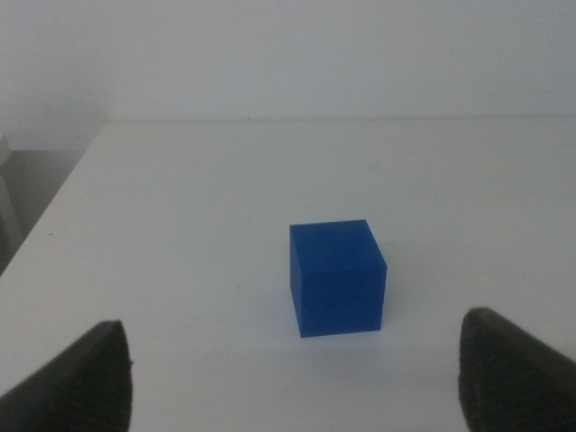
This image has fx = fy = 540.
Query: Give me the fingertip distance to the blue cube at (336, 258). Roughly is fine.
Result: From the fingertips, the distance to the blue cube at (336, 258) comes to 20 centimeters.
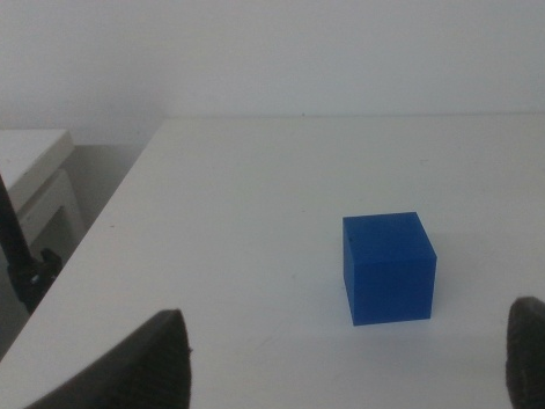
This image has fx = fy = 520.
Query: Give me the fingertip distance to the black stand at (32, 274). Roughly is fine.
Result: From the fingertips, the distance to the black stand at (32, 274) comes to 44 centimeters.
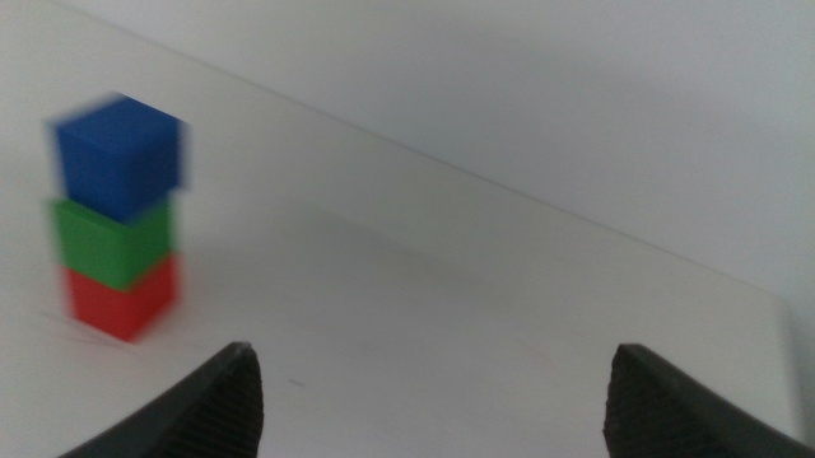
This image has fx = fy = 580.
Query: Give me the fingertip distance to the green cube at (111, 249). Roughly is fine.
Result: From the fingertips, the distance to the green cube at (111, 249) comes to 29 centimeters.
